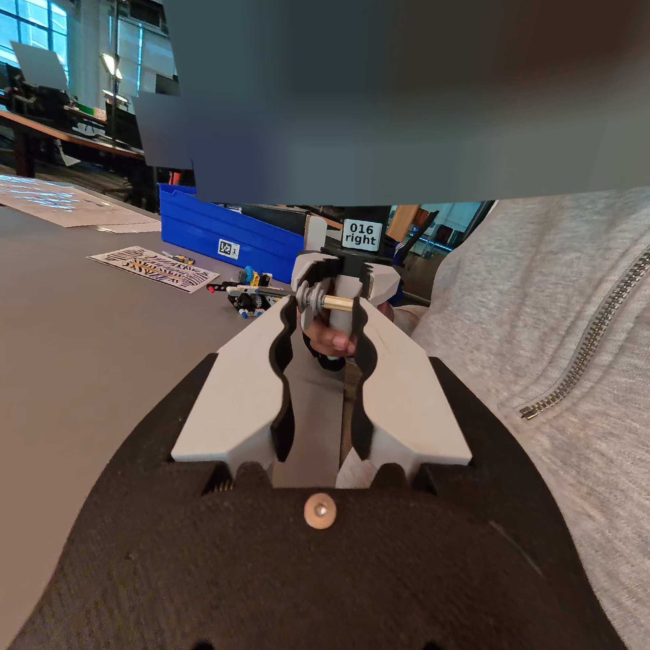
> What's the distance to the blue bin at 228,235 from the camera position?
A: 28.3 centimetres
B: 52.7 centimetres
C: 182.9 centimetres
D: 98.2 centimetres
B
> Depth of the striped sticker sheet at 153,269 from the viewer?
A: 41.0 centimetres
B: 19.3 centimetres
A
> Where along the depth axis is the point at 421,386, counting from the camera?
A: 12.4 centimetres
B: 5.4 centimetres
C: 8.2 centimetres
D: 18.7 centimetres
C
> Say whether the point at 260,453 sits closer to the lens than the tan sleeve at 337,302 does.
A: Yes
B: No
A
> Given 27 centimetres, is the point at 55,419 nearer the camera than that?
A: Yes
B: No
A
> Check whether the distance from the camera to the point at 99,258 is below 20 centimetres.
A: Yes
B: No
B
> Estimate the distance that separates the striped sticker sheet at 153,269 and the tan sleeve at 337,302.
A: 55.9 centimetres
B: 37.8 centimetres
B
